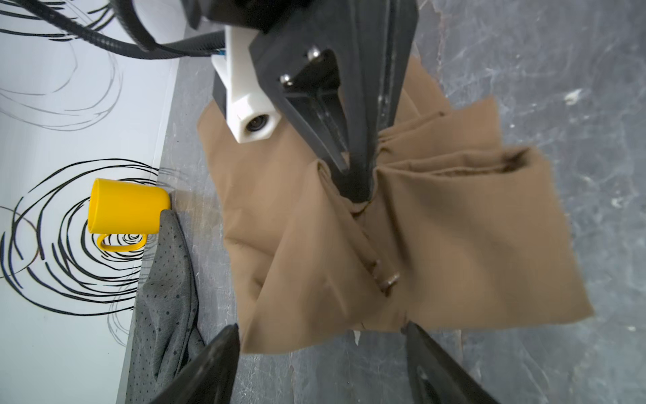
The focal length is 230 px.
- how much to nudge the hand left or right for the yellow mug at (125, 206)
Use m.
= 0.291 left
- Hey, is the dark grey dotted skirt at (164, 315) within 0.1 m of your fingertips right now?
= No.
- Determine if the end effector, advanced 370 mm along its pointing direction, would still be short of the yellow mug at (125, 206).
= No.
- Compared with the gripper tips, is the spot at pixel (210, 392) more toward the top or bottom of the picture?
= Bottom.
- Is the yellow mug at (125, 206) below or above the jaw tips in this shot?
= Above.
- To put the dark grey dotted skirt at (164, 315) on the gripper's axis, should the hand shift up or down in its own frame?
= down
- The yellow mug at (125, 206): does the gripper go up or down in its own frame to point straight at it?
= down
